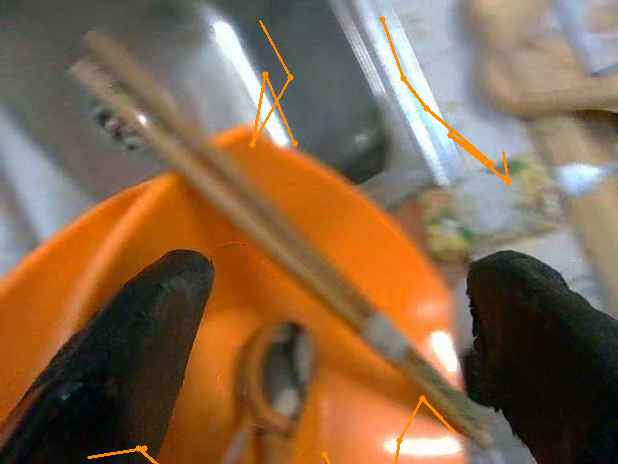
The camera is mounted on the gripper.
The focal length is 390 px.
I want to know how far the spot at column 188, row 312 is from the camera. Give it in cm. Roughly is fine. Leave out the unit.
9
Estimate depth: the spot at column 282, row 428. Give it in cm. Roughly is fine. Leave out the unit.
16
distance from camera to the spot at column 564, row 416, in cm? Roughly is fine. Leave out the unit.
7
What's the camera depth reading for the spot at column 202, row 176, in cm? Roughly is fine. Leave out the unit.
11
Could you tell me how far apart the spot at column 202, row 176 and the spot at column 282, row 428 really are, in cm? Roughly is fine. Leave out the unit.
11
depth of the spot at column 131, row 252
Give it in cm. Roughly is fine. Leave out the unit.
10
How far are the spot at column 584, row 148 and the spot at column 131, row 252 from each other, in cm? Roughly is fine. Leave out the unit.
50
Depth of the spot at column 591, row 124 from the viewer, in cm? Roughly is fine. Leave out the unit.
43
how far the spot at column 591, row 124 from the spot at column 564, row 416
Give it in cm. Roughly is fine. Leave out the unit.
48
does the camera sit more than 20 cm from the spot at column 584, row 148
Yes.
